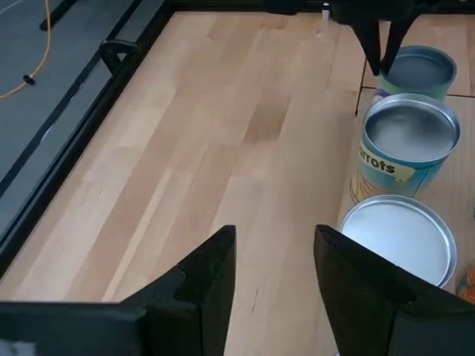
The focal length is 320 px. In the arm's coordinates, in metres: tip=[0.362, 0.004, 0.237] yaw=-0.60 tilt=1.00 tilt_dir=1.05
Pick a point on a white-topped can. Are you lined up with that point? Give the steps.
White-topped can: pixel (395, 242)
Where the gripper would land if lowered vertically: (289, 353)
Offset right in the picture ≈ 0.073 m
Offset up in the picture ≈ 0.039 m
Picture right, in the arm's axes = (cos(yaw), sin(yaw)) = (cos(-0.60), sin(-0.60)) = (0.825, -0.565)
Picture up, in the arm's axes = (-sin(yaw), cos(yaw)) = (0.565, 0.825)
Move = offset right × picture right + offset up × picture up = 0.073 × (0.825, -0.565) + 0.039 × (0.565, 0.825) = (0.082, -0.009) m
Goal = tip + move = (0.362, 0.004) + (0.082, -0.009) = (0.444, -0.005) m
Length of the move = √(0.082² + (-0.009)²) = 0.082 m
Lined up (within 0.02 m)? 0.082 ≥ 0.02, so no
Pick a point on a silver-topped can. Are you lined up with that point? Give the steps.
Silver-topped can: pixel (410, 130)
Where the gripper would land if lowered vertically: (289, 353)
Offset right in the picture ≈ 0.106 m
Offset up in the picture ≈ 0.128 m
Picture right, in the arm's axes = (cos(yaw), sin(yaw)) = (cos(-0.60), sin(-0.60)) = (0.825, -0.565)
Picture up, in the arm's axes = (-sin(yaw), cos(yaw)) = (0.565, 0.825)
Move = offset right × picture right + offset up × picture up = 0.106 × (0.825, -0.565) + 0.128 × (0.565, 0.825) = (0.160, 0.046) m
Goal = tip + move = (0.362, 0.004) + (0.160, 0.046) = (0.522, 0.050) m
Length of the move = √(0.160² + 0.046²) = 0.166 m
Lined up (within 0.02 m)? 0.166 ≥ 0.02, so no
